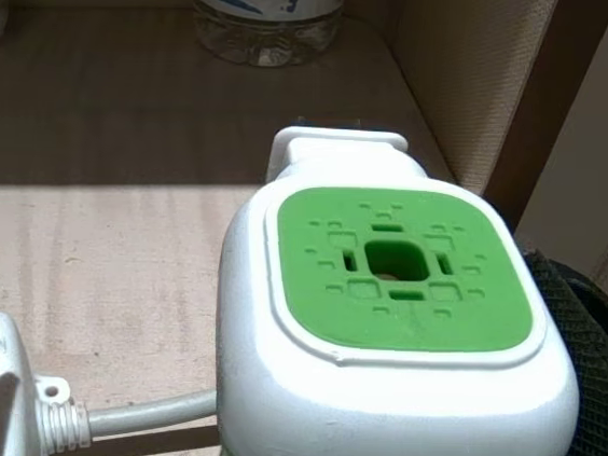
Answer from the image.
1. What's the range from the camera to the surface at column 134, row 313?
Roughly 19.4 cm.
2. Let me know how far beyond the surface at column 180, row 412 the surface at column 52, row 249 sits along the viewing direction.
Around 5.4 cm, I think.
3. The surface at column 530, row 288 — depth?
Approximately 10.1 cm.
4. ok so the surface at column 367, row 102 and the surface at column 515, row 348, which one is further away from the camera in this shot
The surface at column 367, row 102 is deeper.
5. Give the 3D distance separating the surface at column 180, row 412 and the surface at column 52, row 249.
The distance is about 8.3 cm.
